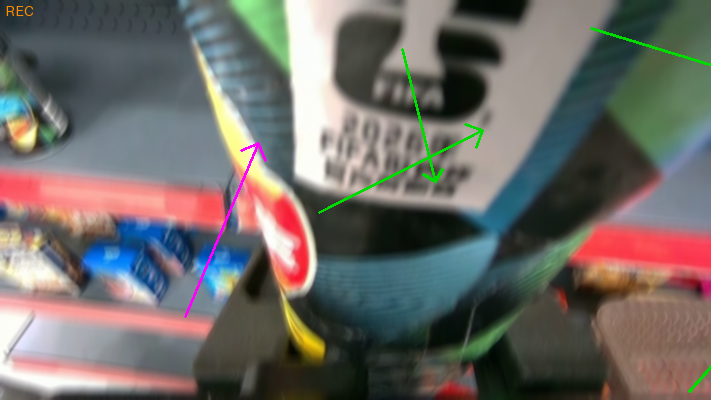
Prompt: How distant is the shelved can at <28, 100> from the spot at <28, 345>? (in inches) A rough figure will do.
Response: 40 inches

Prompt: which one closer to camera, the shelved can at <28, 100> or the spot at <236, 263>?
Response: the shelved can at <28, 100>

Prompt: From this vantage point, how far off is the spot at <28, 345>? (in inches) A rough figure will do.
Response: 40 inches

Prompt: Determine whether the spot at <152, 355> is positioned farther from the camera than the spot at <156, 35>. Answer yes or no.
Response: yes

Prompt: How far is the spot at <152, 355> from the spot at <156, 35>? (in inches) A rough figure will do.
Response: 33 inches

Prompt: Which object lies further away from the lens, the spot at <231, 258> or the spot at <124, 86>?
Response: the spot at <231, 258>

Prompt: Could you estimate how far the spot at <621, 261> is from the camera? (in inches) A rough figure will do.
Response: 14 inches

